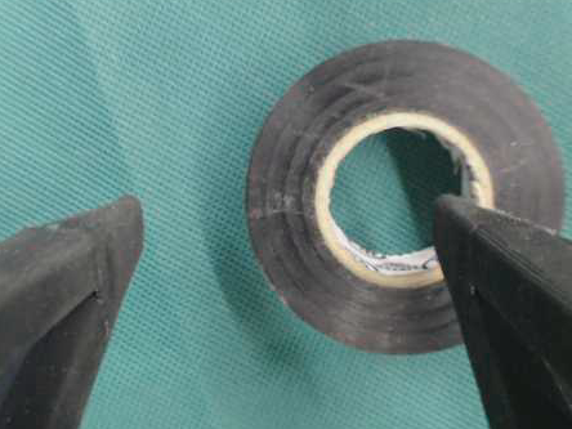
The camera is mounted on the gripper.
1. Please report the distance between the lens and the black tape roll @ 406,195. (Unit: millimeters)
The black tape roll @ 406,195 sits 190 millimeters from the camera.
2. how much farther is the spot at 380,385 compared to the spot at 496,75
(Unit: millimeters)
Seen from the camera, the spot at 380,385 lies further off than the spot at 496,75 by about 31 millimeters.
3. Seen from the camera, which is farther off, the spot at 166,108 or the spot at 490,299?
Looking at the spot at 166,108 and the spot at 490,299, the one further back is the spot at 166,108.
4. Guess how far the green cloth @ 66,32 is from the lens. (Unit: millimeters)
The range from the camera to the green cloth @ 66,32 is 187 millimeters.
